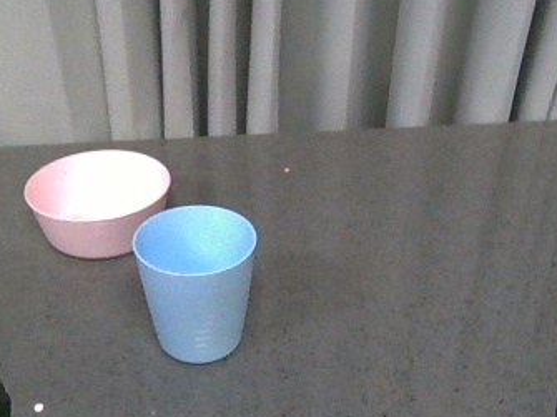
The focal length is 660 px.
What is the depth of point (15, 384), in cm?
41.9
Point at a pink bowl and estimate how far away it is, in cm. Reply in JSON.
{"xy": [90, 198], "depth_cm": 59.4}
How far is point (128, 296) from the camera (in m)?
0.492
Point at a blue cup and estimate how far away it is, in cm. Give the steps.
Position in the image: (195, 251)
Edges: (195, 206), (195, 363)
Apparent size = 363 − 206 = 157 px
True size ≈ 10.3 cm
Depth = focal length × true size / apparent size = 660 × 10.3 / 157 = 43.3 cm
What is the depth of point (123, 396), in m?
0.409
